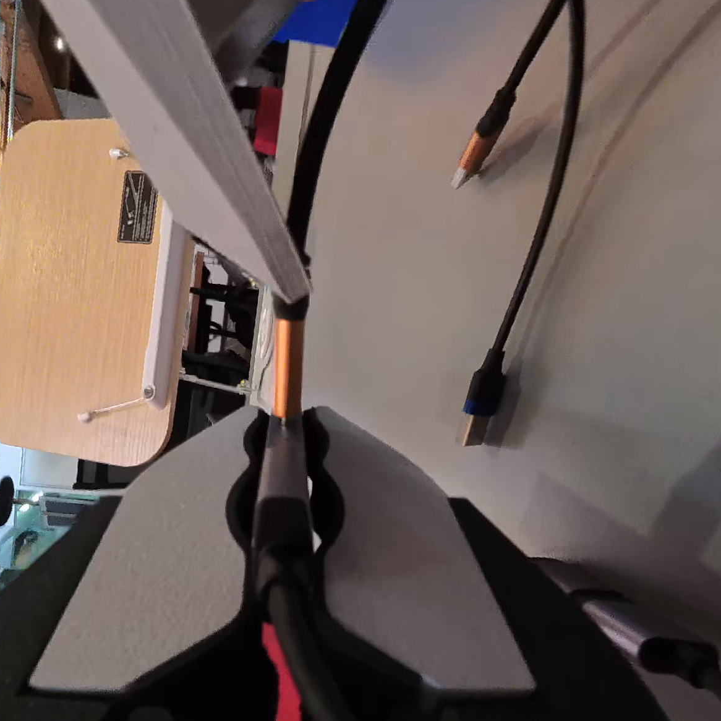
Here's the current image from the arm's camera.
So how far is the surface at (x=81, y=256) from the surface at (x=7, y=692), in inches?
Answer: ~20.9 in
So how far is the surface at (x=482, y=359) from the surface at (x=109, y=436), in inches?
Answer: ~15.8 in
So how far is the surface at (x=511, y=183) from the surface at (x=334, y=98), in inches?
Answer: ~4.7 in
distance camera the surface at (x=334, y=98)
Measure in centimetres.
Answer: ~11.6 cm
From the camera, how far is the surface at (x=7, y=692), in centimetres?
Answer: ~4.9 cm
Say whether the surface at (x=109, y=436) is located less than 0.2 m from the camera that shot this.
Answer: No
